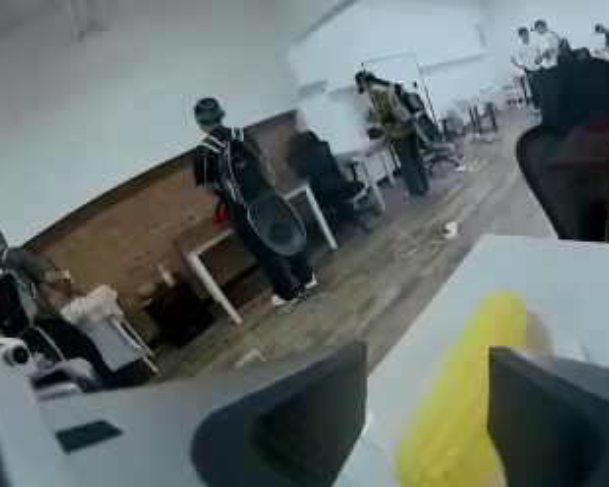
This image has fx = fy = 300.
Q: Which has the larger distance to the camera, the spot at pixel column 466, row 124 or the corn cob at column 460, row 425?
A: The spot at pixel column 466, row 124
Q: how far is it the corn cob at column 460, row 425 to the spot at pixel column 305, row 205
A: Approximately 3.24 meters
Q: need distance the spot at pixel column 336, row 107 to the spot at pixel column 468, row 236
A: Approximately 2.29 meters
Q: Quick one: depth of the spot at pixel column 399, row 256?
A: Approximately 2.30 meters
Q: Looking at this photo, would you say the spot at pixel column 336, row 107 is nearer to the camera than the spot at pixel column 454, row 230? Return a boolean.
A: False
